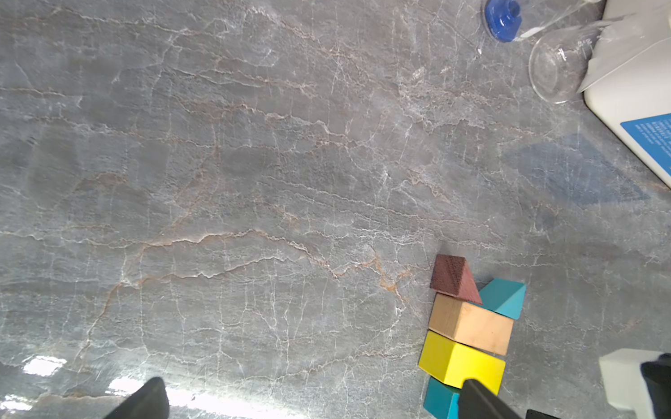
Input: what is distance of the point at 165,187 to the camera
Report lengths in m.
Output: Around 0.172m.
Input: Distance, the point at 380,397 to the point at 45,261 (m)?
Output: Around 0.237m.
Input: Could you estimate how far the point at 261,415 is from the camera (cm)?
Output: Around 19.1cm.
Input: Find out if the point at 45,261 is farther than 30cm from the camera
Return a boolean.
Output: False
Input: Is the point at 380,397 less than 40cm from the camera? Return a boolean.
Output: True
